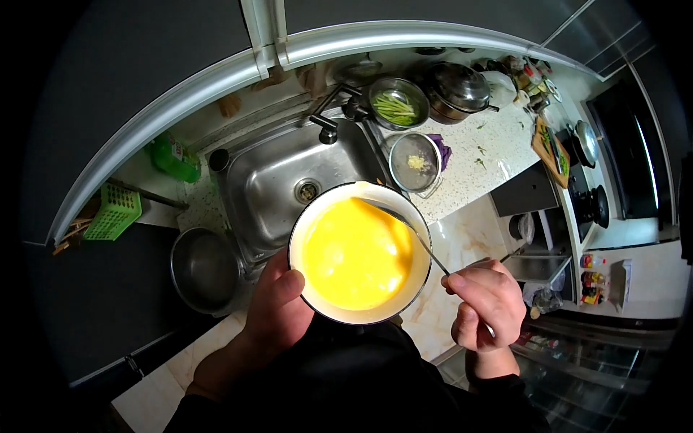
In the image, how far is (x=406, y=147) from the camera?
2.430 feet

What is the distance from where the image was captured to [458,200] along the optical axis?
2.529ft

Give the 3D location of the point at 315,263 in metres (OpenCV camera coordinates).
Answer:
(-0.038, 0.048, 0.189)

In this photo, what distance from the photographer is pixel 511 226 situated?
1.564 meters

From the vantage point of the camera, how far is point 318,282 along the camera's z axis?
7.30 inches

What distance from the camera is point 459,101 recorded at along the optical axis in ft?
2.157

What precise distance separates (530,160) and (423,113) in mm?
650

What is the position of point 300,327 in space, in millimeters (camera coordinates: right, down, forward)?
(-65, 132, 217)

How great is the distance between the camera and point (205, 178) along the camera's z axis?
628mm

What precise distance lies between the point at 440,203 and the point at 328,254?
64.5 cm

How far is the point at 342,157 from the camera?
89.9 cm

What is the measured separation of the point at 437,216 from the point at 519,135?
718mm

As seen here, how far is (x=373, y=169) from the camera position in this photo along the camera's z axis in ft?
2.593

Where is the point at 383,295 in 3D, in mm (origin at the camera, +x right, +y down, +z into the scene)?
(23, 79, 192)

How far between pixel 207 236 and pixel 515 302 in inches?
30.38

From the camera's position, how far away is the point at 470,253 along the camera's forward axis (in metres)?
1.543
